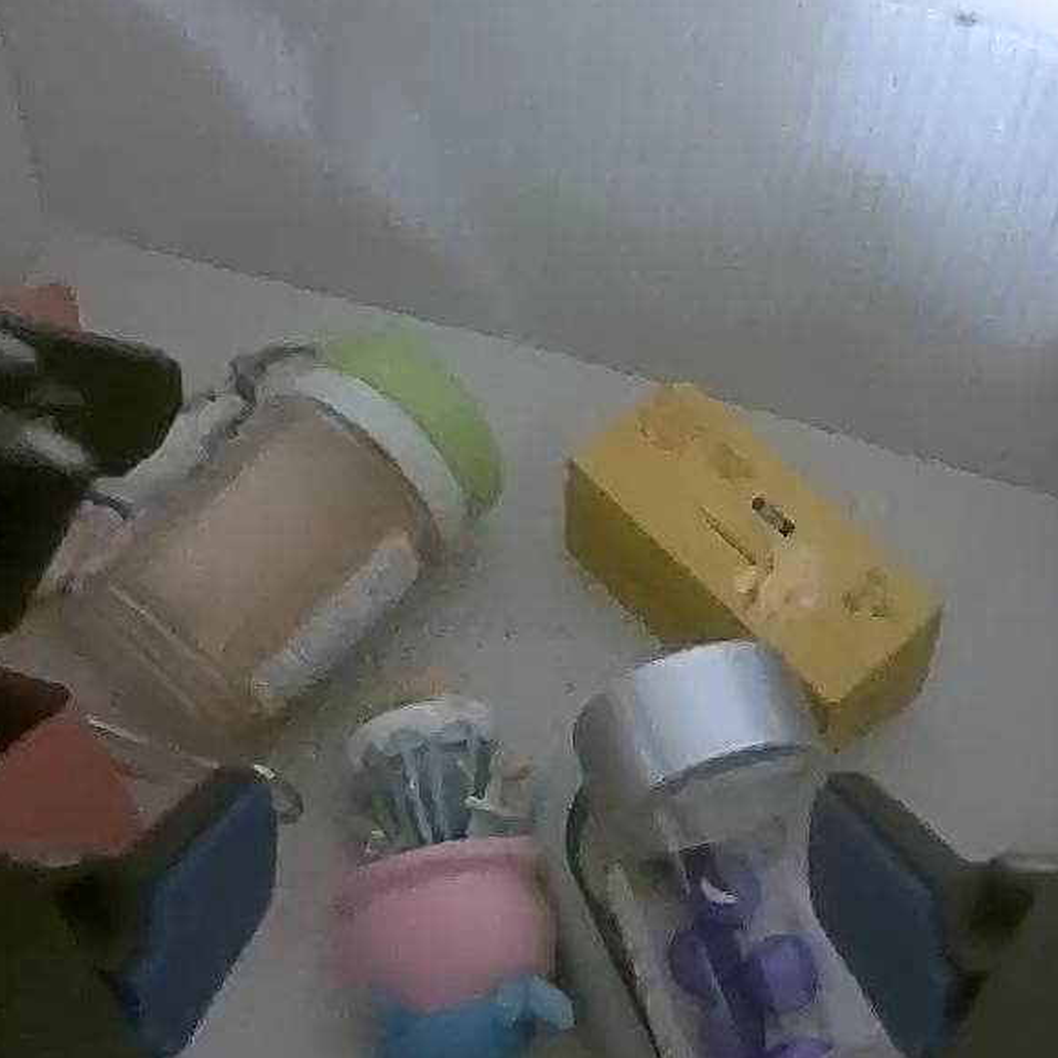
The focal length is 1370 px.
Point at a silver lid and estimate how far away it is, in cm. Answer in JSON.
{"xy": [703, 705], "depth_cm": 20.2}
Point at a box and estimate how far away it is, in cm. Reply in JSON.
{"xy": [235, 70], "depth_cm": 28.0}
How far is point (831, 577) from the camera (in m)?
0.24
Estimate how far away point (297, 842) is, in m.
0.24
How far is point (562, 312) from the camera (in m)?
0.30
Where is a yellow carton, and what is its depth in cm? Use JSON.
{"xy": [692, 524], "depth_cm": 25.1}
